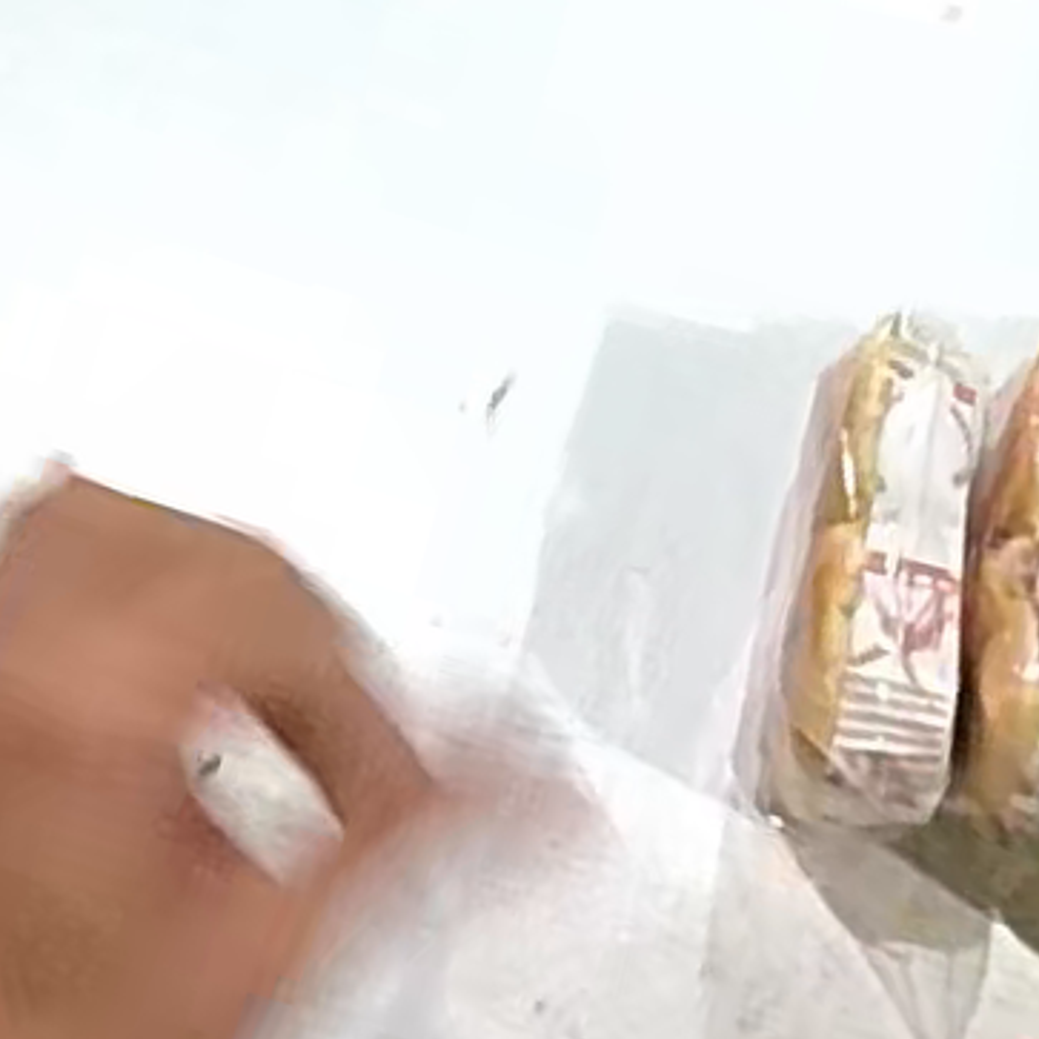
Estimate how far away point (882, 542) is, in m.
0.453
